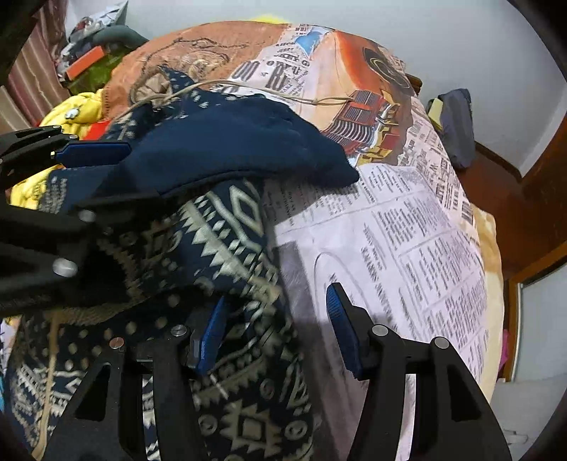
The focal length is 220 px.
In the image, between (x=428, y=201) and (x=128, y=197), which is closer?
(x=128, y=197)

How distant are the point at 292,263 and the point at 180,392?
10.9cm

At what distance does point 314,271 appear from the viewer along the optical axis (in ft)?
0.471

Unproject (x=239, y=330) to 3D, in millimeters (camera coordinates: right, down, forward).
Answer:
(-22, 56, 117)

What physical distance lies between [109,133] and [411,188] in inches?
14.62

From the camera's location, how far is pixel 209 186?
0.113 m

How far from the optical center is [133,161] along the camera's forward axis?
107 millimetres

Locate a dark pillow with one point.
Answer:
(457,124)

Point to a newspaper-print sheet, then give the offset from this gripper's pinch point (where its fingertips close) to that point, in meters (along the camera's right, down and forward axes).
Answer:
[407, 231], offset (0.102, -0.039, 0.023)

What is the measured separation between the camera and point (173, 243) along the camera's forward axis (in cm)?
10.9

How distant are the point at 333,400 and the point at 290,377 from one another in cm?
3.7

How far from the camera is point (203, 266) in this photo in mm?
102

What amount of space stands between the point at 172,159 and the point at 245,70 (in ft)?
0.918

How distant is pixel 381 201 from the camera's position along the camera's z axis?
6.60 inches

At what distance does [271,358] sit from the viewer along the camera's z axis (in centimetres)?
10.3

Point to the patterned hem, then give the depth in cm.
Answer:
(226, 255), 10.3 cm

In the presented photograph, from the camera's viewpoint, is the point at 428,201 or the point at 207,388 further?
the point at 428,201

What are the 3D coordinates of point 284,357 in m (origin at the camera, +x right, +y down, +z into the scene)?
(0.004, 0.065, 0.102)

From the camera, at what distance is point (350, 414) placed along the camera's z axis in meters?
0.094

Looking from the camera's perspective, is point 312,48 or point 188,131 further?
point 312,48
